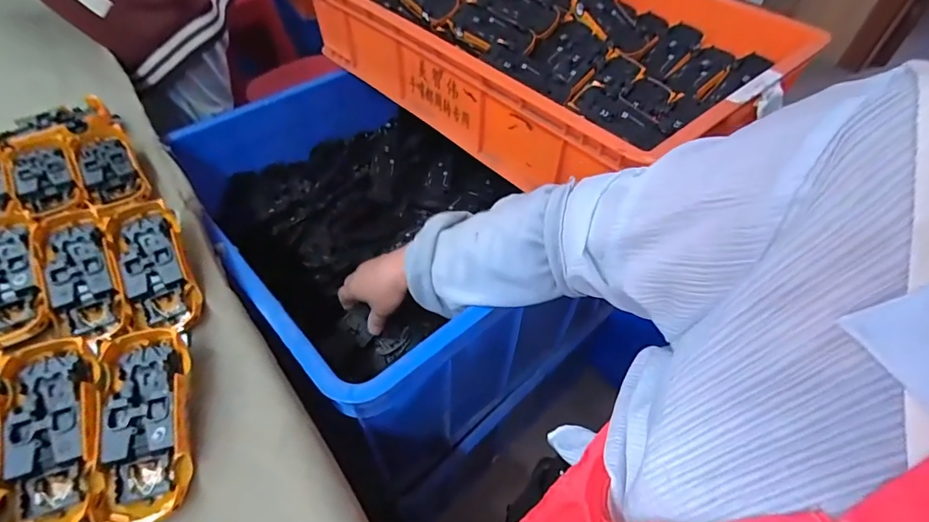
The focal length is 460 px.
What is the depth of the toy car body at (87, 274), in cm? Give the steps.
Opposite edges: (65, 212), (94, 339)
Actual size: about 11.3 cm
Apparent size = sqrt((94 - 65)^2 + (339 - 212)^2) = 130 px
Depth = focal length * actual size / apparent size = 460 * 11.3 / 130 = 40.0 cm
